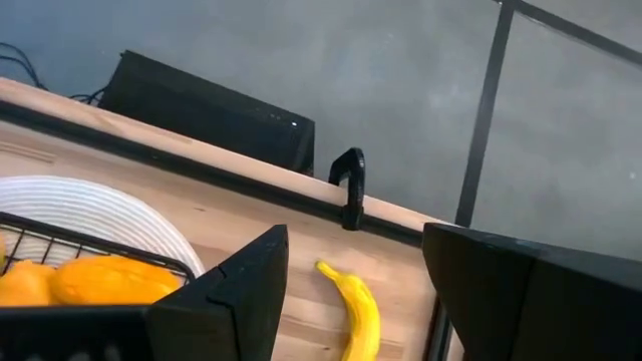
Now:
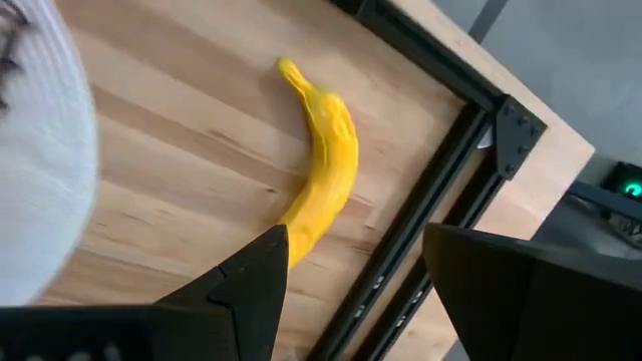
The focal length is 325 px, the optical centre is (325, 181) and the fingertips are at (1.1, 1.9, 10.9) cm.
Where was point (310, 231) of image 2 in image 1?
out of view
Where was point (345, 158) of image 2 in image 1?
[369, 315]
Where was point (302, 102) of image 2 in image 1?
[335, 284]
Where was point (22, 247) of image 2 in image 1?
out of view
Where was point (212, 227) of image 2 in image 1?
out of view
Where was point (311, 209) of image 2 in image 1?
[355, 355]
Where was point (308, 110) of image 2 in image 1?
[339, 289]
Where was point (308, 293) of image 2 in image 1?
out of view
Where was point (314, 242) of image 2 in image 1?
out of view
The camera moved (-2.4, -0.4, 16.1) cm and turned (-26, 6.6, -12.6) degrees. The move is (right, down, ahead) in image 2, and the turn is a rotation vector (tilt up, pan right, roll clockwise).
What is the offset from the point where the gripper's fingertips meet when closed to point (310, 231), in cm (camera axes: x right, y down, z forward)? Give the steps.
In image 1: out of view, so can't triangulate
Depth ≈ 25.3 cm
Right of the camera = (x − centre x) × depth / focal length = (310 − 325) × 25.3 / 325 = -1.2 cm
Down from the camera = (y − centre y) × depth / focal length = (231 − 181) × 25.3 / 325 = 3.9 cm
From the fingertips = (right, down, depth) − fingertips = (-1.2, 3.9, 25.3) − (1.1, 1.9, 10.9) = (-2.3, 2.0, 14.4) cm
Between the fingers? no
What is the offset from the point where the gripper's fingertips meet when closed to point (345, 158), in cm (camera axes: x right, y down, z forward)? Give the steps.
In image 1: (369, 315)
Lens distortion: small
With the camera's turn undone = (369, 315) rotated by (26, -6.6, 12.6) degrees = (317, 163)
Shift in x = 317 − 345 = -28 px
Pixels from centre = 317 − 325 = -8 px
Depth = (focal length × move right − pixels from centre × move ahead) / shift = (325 × (-2.4) − (-8) × 16.1) / (-28) = (-780 − (-128.8)) / (-28) = -651.2 / (-28) = 23.3 cm
Right of the camera = (x − centre x) × depth / focal length = (345 − 325) × 23.3 / 325 = 1.4 cm
Down from the camera = (y − centre y) × depth / focal length = (158 − 181) × 23.3 / 325 = -1.6 cm
From the fingertips = (right, down, depth) − fingertips = (1.4, -1.6, 23.3) − (1.1, 1.9, 10.9) = (0.3, -3.5, 12.4) cm
Between the fingers? no
